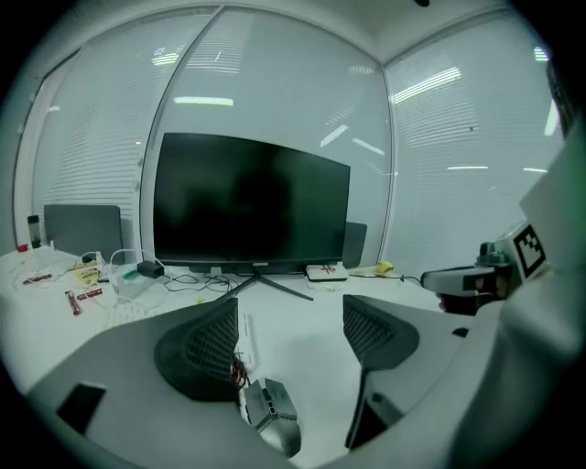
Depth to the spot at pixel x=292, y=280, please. 53.5 centimetres.
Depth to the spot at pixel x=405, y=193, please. 68.7 centimetres.
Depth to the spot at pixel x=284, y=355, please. 22.5 centimetres.
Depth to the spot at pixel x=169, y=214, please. 29.0 centimetres.
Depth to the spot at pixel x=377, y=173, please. 71.0 centimetres.
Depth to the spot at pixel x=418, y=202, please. 60.8 centimetres.
